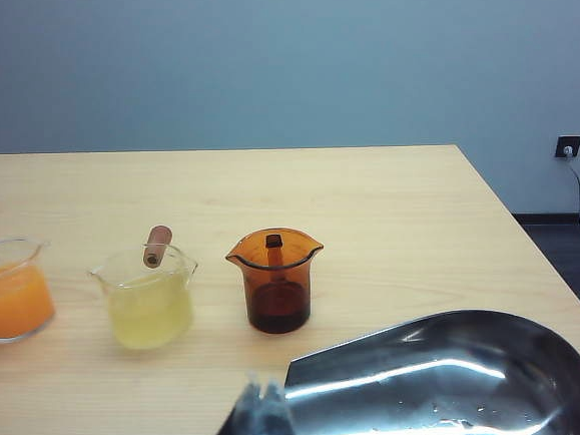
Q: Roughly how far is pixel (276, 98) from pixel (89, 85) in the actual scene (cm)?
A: 71.6 cm.
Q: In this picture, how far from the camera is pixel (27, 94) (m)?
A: 1.814 m.
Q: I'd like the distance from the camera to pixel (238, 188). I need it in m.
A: 0.589 m.
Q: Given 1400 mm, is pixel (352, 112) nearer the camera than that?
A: No.
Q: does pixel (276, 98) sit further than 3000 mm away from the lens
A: No.
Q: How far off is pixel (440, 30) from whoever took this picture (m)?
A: 1.633 m.
